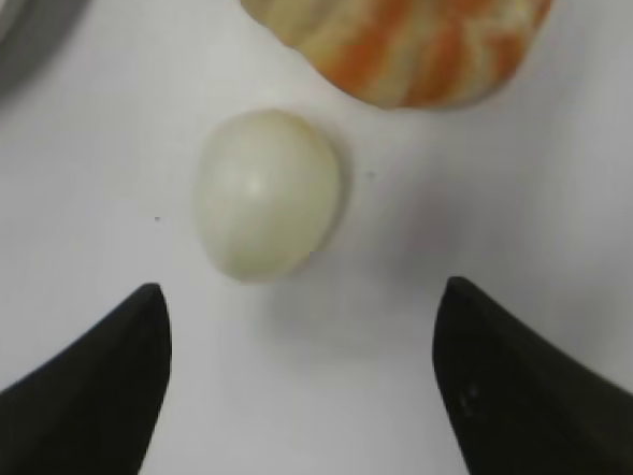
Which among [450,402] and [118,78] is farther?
[118,78]

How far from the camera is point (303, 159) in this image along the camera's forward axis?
16.2 centimetres

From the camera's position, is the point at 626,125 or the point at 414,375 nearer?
the point at 626,125

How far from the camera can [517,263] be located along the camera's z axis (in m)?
0.19

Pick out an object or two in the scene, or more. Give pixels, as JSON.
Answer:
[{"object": "egg", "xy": [269, 192]}]

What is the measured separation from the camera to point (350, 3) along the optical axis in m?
0.13

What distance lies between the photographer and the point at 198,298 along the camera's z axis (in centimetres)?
20.4

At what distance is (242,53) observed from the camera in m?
0.17

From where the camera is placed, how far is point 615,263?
0.19 meters

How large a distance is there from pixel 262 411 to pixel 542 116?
0.15 m

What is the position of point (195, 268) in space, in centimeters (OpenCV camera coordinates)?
(-4.6, 1.2, 20.0)

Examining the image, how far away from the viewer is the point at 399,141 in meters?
0.18

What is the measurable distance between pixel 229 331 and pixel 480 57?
0.13 metres

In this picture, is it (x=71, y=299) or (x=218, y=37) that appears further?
(x=71, y=299)

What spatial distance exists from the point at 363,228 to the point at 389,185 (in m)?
0.02

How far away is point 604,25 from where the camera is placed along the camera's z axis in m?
0.17

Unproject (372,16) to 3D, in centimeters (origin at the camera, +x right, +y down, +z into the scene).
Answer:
(1.4, -5.5, 13.0)

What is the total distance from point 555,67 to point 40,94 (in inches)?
6.88
